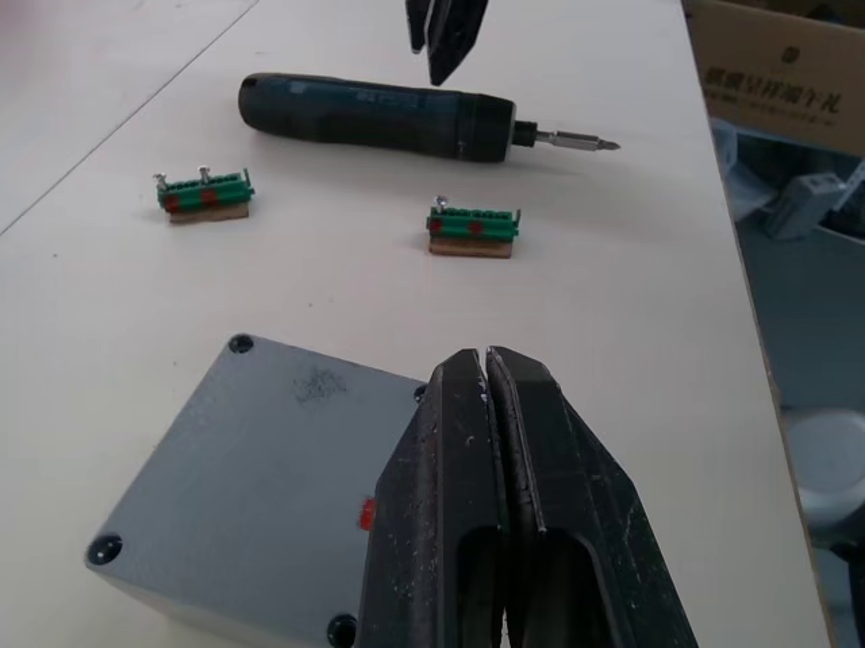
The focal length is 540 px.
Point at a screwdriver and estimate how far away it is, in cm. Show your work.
Position in the image: (314, 108)
Edge pixels: (240, 98), (618, 145)
Size in the image = sqrt((618 - 240)^2 + (145 - 98)^2) = 381 px
Actual size: about 23.5 cm
Depth = focal length * actual size / size in the image = 540 * 23.5 / 381 = 33.3 cm
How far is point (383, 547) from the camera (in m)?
0.064
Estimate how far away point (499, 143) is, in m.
0.316
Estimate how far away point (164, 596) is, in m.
0.125
